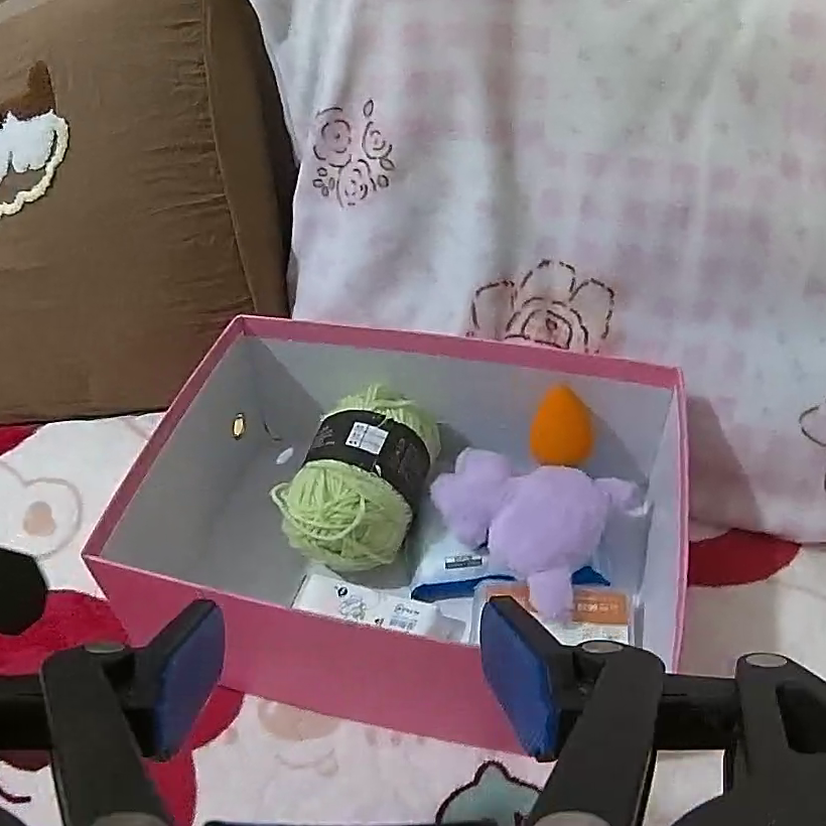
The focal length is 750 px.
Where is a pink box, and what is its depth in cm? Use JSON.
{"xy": [192, 523], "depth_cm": 46.3}
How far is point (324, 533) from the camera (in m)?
0.415
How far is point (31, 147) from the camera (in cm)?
50.6
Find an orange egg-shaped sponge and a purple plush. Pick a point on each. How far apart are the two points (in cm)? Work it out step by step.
Orange egg-shaped sponge: pixel (562, 423), depth ≈ 43.2 cm
Purple plush: pixel (540, 523), depth ≈ 40.2 cm
Gap in the image plane ≈ 6.0 cm
Depth gap = 43.2 - 40.2 = 3.0 cm
Distance = sqrt(gap in the image plane^2 + depth gap^2) = sqrt(6.0^2 + 3.0^2) = 6.7 cm
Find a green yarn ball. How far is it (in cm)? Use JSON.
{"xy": [343, 519], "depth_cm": 41.1}
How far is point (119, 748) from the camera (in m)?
0.070
